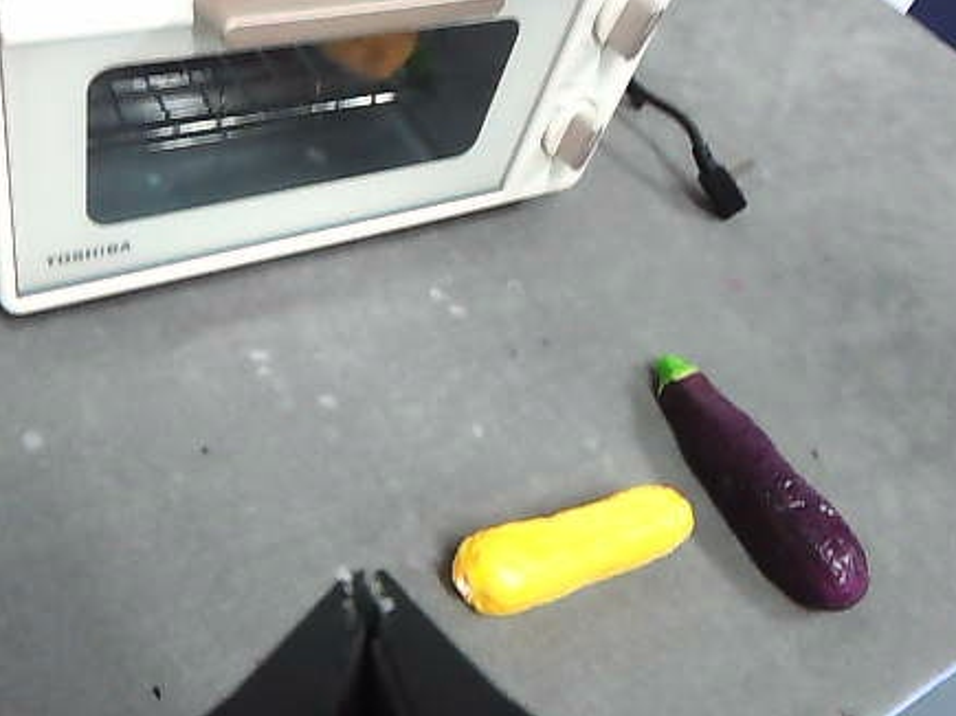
How far forward, along the gripper's axis, is the potato from the tips of the jaws?
Roughly 390 millimetres

What is the lateral distance, with direction, from the gripper tips to the dark purple eggplant-like vegetable?
201 millimetres to the right

fingers to the yellow corn cob how far
Roughly 344 millimetres

Would a 260 millimetres advance of the TCP along its approach vector fall short of the dark purple eggplant-like vegetable?
Yes

